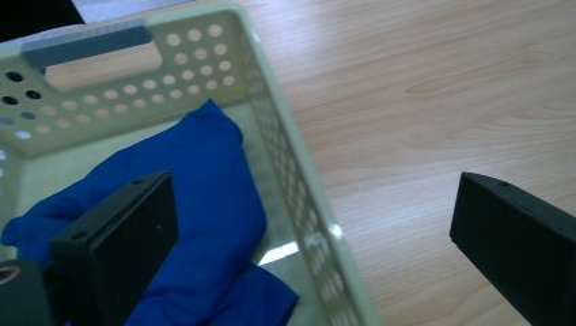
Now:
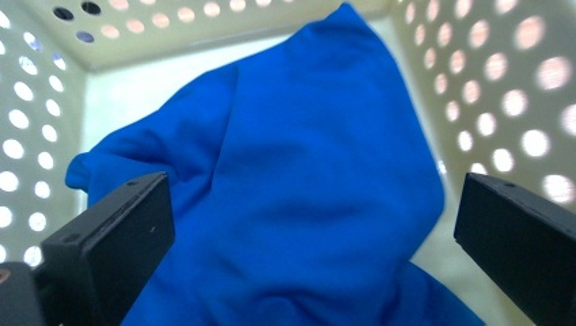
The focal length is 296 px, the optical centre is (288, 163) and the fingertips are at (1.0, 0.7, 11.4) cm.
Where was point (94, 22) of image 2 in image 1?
[31, 123]
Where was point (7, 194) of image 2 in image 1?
out of view
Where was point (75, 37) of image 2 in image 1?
[15, 135]
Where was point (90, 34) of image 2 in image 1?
[27, 132]
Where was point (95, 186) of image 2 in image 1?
[24, 242]
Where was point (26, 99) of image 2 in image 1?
out of view
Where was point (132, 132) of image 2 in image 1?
[57, 200]
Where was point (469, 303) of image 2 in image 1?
[295, 289]
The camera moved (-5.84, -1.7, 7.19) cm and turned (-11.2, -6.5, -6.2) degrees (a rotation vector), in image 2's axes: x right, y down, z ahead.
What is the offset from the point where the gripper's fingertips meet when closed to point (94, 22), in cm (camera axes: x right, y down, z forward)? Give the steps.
In image 1: (31, 123)
Lens distortion: small
With the camera's turn undone = (31, 123) rotated by (11.2, 6.5, 6.2) degrees = (82, 43)
Shift in y = 43 - 22 = 21 px
Pixels from centre = 43 - 163 = -120 px
Depth = (focal length * move down - pixels from centre * move ahead) / shift = (296 * (-1.7) - (-120) * 7.19) / 21 = (-503.2 - (-862.8)) / 21 = 359.6 / 21 = 17.1 cm
Right of the camera = (x - centre x) * depth / focal length = (94 - 288) * 17.1 / 296 = -11.2 cm
Down from the camera = (y - centre y) * depth / focal length = (22 - 163) * 17.1 / 296 = -8.1 cm
Offset = (right, down, depth) - fingertips = (-11.2, -8.1, 17.1) - (1.0, 0.7, 11.4) = (-12.2, -8.8, 5.7) cm
Between the fingers? no
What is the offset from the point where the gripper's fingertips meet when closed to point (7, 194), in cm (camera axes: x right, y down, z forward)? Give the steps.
In image 1: out of view, so can't triangulate
Depth ~ 12.4 cm
Right of the camera = (x - centre x) * depth / focal length = (7 - 288) * 12.4 / 296 = -11.8 cm
Down from the camera = (y - centre y) * depth / focal length = (194 - 163) * 12.4 / 296 = 1.3 cm
Offset = (right, down, depth) - fingertips = (-11.8, 1.3, 12.4) - (1.0, 0.7, 11.4) = (-12.8, 0.6, 1.0) cm
Between the fingers? no
